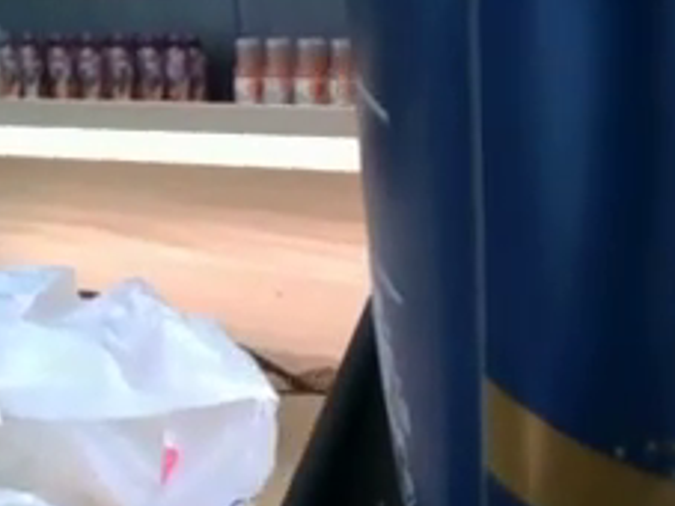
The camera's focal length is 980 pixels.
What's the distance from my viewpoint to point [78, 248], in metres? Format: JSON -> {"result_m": 0.714}
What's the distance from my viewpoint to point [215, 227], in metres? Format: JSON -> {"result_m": 0.660}
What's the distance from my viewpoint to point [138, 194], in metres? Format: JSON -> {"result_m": 0.675}
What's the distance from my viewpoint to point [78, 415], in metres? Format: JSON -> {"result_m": 0.388}
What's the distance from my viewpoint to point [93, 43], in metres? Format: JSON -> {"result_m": 2.201}
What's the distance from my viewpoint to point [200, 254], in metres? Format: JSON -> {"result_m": 0.673}
